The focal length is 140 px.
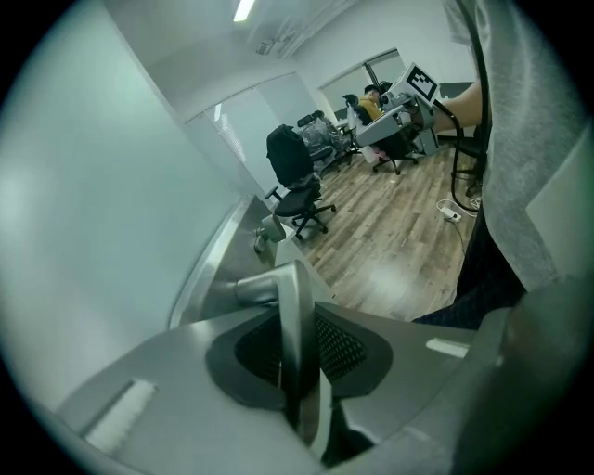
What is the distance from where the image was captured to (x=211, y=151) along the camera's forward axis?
201.3cm

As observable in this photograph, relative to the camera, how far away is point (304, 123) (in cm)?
233.9

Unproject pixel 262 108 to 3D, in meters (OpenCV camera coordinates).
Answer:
(-0.697, -2.468, 2.167)

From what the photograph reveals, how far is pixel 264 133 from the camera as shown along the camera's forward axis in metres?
2.354

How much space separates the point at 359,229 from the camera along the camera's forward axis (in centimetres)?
127.8

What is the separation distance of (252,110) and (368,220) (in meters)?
2.849

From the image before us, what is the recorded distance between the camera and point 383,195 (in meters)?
1.387

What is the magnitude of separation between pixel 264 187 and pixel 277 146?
4.706ft

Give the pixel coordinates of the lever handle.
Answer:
(279, 287)

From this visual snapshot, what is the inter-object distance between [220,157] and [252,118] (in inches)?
39.27

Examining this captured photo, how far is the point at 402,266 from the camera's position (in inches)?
32.98

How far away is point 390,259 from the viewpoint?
924 mm

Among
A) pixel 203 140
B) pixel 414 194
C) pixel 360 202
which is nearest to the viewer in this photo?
pixel 414 194

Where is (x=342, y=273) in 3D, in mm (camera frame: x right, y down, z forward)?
(369, 331, 1073)

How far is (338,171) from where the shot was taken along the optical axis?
239.4cm

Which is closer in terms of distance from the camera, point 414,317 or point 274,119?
point 414,317

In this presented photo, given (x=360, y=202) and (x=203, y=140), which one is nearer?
(x=360, y=202)

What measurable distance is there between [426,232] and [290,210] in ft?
4.094
